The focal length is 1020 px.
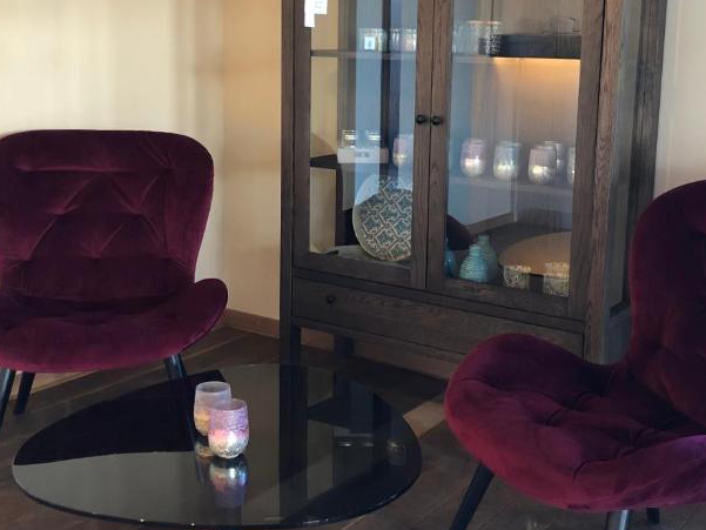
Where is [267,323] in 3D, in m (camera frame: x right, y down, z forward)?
(-0.31, 0.21, 3.77)

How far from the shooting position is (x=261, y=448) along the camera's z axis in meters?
1.98

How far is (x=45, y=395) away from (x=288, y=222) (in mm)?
914

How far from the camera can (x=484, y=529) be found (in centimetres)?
240

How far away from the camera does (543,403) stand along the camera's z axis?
2068 millimetres

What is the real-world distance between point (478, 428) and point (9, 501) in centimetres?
123

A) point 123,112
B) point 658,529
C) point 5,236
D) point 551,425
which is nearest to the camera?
point 551,425

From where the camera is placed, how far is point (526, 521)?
2444 millimetres

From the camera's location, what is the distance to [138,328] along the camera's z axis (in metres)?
2.54

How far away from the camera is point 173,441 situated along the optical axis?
2.01 m

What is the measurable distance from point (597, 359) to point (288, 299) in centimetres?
102

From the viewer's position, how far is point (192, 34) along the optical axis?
3.60 meters

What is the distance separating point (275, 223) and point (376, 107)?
874mm

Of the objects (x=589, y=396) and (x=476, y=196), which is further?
(x=476, y=196)

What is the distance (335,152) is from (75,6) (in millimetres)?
949

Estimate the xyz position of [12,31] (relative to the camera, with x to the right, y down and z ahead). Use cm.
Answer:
(-100, -69, 301)

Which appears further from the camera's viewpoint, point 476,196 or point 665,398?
point 476,196

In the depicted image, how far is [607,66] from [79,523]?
5.42 feet

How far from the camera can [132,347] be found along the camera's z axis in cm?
250

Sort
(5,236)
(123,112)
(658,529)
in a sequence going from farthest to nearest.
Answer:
(123,112) → (5,236) → (658,529)

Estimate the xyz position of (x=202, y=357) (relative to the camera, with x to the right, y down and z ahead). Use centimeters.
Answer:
(-52, 32, 355)

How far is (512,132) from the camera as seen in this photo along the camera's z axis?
2.73 m

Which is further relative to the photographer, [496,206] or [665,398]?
[496,206]
